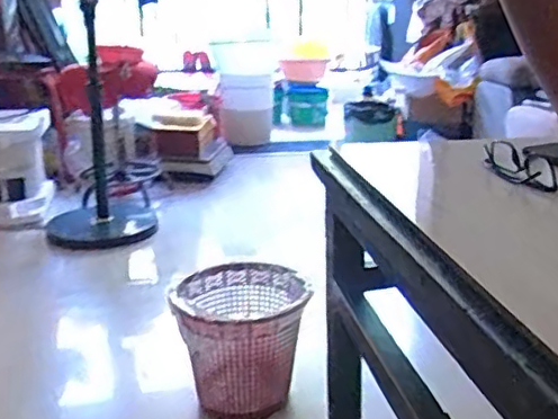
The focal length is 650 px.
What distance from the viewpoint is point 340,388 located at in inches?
43.66

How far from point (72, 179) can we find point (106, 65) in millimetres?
637

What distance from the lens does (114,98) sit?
8.409ft

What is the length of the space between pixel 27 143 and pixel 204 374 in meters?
1.61

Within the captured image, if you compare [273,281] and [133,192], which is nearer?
[273,281]

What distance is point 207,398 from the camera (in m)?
1.26

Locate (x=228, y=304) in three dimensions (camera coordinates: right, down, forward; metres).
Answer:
(-0.100, 0.196, 1.383)

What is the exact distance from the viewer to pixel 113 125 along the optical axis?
268.8cm

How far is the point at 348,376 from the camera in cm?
111.0

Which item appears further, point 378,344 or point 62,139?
point 62,139

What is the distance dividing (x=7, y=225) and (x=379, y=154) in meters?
1.34

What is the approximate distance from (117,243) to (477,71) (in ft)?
5.48

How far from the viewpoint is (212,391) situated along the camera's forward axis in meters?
1.25

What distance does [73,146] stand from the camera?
280.1cm

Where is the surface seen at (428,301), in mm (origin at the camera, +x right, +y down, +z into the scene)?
(130, 80, 555)

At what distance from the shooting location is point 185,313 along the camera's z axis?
46.84 inches

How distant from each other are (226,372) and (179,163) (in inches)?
70.76

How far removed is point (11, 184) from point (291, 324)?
1.60m

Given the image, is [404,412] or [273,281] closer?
[404,412]

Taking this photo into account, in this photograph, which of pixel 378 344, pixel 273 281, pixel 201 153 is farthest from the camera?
pixel 201 153

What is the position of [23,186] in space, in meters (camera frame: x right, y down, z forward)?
(-0.910, -0.088, 2.470)

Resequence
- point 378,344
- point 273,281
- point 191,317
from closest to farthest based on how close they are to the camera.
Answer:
point 378,344 → point 191,317 → point 273,281

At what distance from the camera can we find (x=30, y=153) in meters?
2.52
